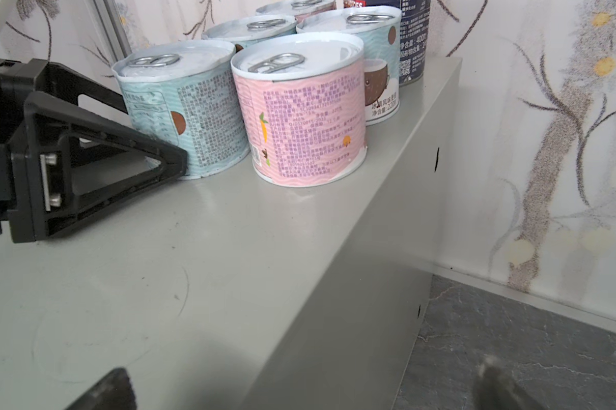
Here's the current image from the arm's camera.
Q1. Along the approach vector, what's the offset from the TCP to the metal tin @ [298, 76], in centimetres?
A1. 10.9 cm

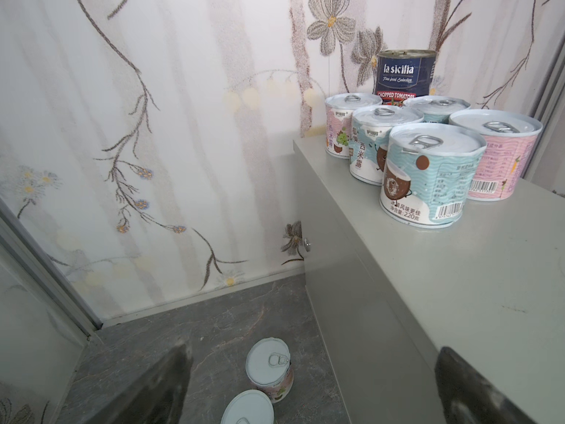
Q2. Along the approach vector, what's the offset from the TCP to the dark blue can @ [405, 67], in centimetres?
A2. 28.9 cm

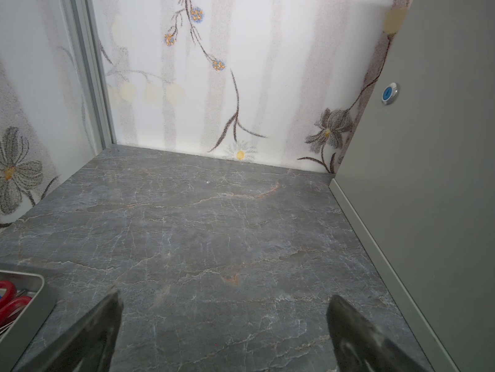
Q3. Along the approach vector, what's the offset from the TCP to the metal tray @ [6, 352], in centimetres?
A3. 2.3 cm

